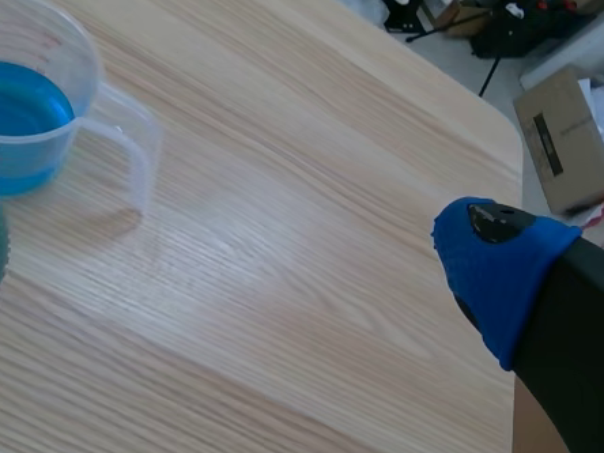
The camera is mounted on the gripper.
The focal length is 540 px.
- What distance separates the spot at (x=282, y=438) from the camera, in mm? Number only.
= 346
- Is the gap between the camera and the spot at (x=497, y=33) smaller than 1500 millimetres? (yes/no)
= No
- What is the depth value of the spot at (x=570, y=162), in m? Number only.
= 2.065
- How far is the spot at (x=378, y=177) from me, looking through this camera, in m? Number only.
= 0.481
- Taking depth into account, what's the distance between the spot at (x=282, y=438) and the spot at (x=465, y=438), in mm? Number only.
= 162
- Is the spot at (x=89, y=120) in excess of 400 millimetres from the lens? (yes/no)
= No
